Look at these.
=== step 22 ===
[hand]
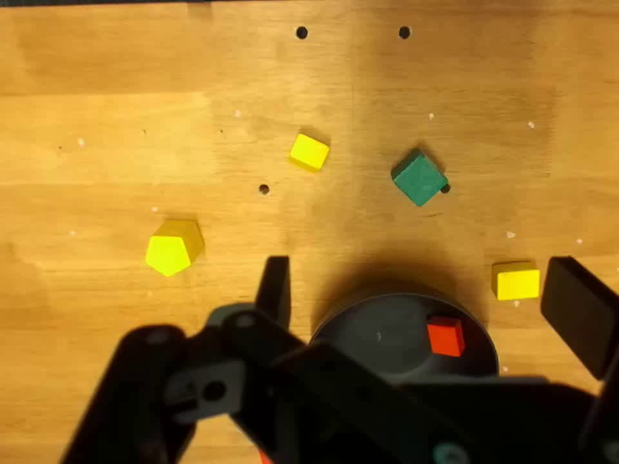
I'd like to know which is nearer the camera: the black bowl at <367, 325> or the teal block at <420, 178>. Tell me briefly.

the teal block

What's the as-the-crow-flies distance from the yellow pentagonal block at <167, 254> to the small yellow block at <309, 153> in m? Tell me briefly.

About 0.148 metres, straight-line.

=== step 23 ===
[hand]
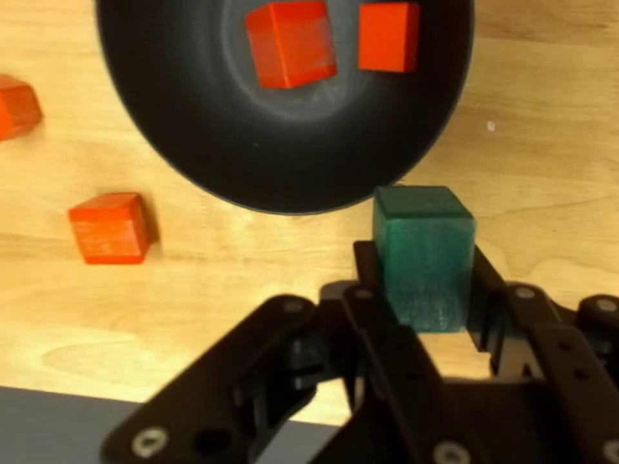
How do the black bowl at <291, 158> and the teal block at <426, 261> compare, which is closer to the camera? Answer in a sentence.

The closer one is the teal block.

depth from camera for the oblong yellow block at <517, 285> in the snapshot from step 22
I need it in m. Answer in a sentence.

The camera is 0.414 metres from the oblong yellow block at <517, 285> in the snapshot from step 22.

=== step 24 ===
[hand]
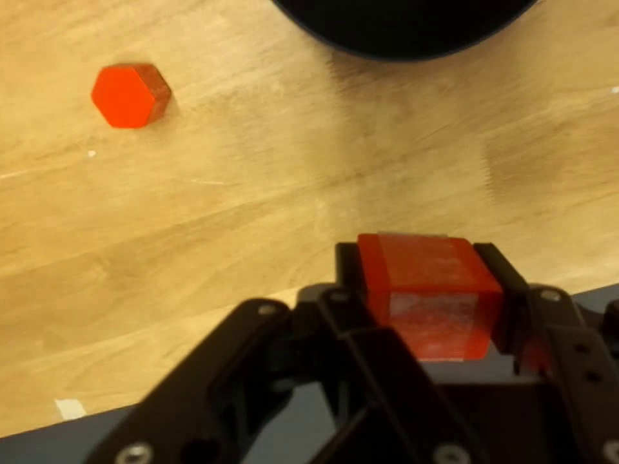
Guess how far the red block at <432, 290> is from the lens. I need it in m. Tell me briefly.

Approximately 0.132 metres.

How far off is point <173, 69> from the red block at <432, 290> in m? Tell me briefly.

Estimated: 0.244 metres.

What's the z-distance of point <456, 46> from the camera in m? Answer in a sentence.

The camera is 0.228 metres from point <456, 46>.

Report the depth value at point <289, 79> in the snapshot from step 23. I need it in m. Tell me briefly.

0.242 metres.

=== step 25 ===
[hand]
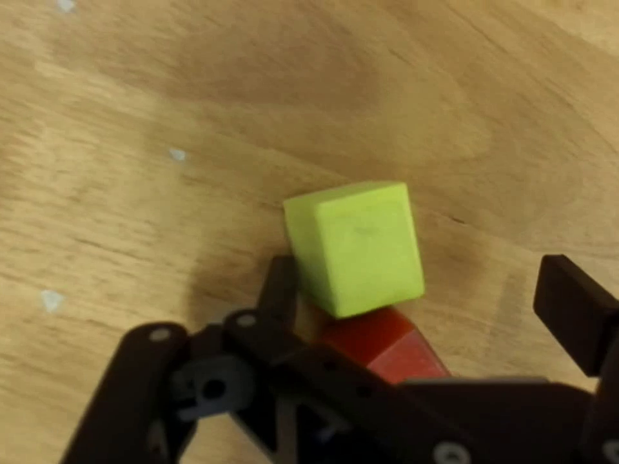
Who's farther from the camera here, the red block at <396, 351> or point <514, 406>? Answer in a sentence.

I'd go with the red block at <396, 351>.

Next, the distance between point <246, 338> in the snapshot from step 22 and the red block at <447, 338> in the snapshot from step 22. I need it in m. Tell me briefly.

Somewhere around 0.364 metres.

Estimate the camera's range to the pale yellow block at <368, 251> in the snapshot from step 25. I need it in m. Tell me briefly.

Estimated at 0.133 metres.

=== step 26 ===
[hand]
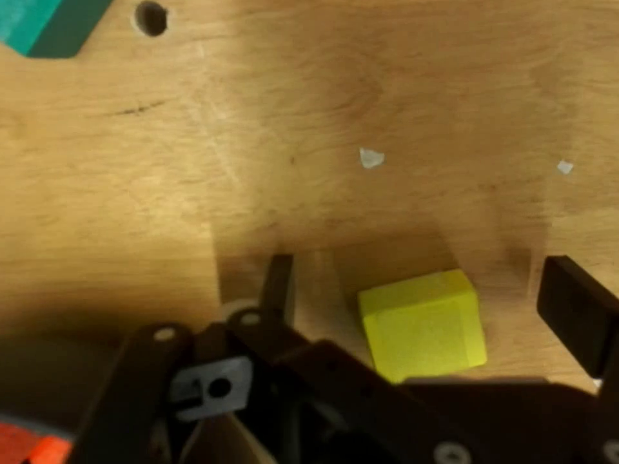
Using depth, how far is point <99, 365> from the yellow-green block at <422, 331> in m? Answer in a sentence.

My estimate is 0.100 metres.

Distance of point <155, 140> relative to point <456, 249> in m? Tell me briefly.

About 0.104 metres, straight-line.

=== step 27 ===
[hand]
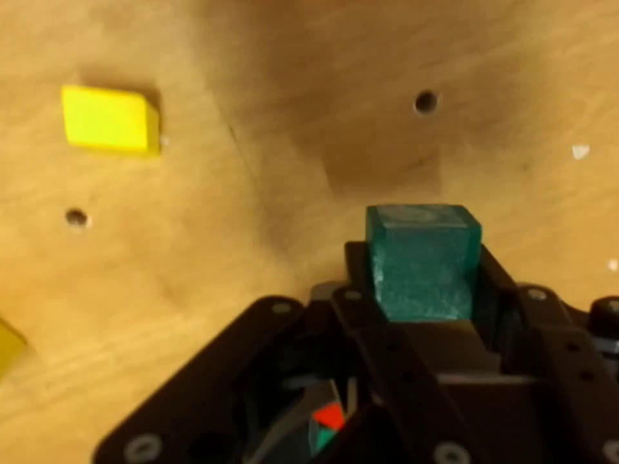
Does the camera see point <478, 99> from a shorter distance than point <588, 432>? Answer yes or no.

No

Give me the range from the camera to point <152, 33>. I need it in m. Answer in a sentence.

The depth is 0.178 metres.

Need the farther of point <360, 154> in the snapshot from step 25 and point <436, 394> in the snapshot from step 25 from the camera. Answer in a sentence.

Point <360, 154> in the snapshot from step 25, it's more distant.

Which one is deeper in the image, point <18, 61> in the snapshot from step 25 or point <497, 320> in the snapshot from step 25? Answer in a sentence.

Point <497, 320> in the snapshot from step 25 is farther.

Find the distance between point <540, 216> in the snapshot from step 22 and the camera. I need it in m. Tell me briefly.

Estimated at 0.409 metres.

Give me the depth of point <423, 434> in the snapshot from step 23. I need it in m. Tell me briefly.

Maybe 0.070 metres.

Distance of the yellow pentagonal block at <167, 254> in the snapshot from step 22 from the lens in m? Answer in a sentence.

It's about 0.410 metres away.

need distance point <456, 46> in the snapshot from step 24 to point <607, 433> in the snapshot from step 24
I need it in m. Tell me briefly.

Looks like 0.202 metres.

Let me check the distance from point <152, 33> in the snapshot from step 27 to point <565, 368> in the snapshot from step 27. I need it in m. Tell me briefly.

~0.171 metres

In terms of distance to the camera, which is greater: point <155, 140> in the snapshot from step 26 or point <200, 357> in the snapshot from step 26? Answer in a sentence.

My answer is point <155, 140> in the snapshot from step 26.

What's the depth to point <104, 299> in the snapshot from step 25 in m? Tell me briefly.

Roughly 0.150 metres from the viewpoint.

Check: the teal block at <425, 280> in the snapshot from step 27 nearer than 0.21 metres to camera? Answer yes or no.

Yes

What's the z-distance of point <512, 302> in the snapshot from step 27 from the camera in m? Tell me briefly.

Roughly 0.127 metres from the viewpoint.

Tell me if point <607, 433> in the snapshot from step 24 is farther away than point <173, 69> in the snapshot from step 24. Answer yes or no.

No

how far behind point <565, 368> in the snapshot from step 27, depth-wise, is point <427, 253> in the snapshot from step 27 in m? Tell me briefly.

Just about 0.057 metres.

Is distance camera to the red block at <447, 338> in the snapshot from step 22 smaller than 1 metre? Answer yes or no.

Yes

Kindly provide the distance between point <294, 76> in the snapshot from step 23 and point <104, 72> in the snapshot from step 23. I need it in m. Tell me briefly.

approx 0.131 metres

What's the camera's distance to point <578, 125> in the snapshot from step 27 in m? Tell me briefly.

About 0.200 metres from the camera.

